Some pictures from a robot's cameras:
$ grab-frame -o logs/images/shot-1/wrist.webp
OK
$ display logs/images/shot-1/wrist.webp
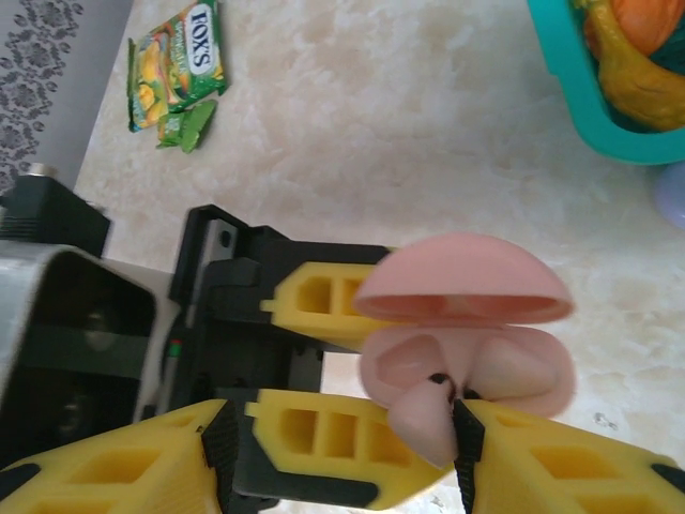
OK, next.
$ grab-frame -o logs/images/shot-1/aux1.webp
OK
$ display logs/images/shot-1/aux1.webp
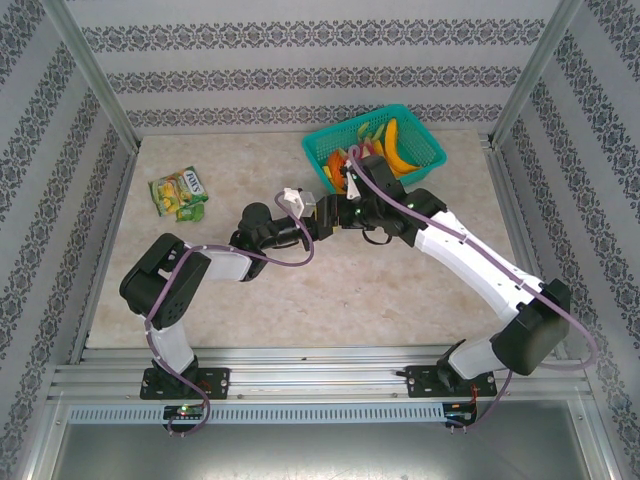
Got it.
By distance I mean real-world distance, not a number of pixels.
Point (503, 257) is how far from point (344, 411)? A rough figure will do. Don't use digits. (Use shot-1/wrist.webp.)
two inches
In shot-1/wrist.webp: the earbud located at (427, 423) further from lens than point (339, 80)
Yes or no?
no
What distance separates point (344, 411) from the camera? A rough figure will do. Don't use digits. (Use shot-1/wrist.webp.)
four inches
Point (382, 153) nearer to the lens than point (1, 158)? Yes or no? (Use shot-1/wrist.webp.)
yes
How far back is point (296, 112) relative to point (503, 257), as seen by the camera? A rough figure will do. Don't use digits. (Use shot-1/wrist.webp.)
thirteen inches
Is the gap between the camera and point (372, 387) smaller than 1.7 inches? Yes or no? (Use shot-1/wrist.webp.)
no
